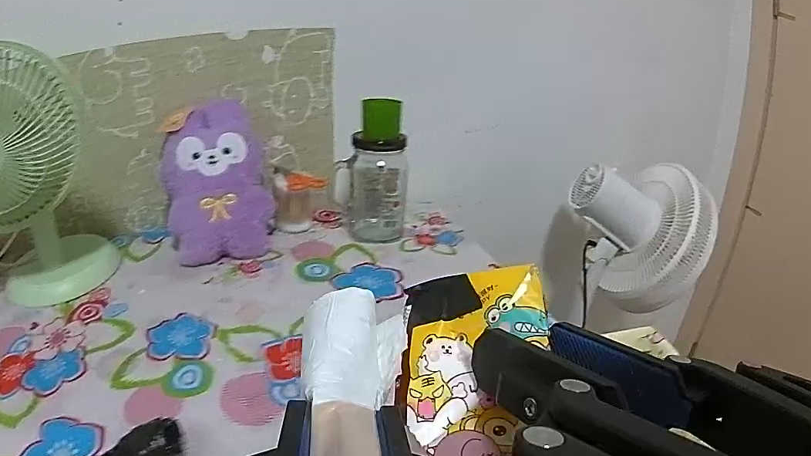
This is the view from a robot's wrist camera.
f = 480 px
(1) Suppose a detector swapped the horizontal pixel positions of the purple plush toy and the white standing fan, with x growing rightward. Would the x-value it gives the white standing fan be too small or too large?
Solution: Too small.
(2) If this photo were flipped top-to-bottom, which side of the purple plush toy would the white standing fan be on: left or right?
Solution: Right.
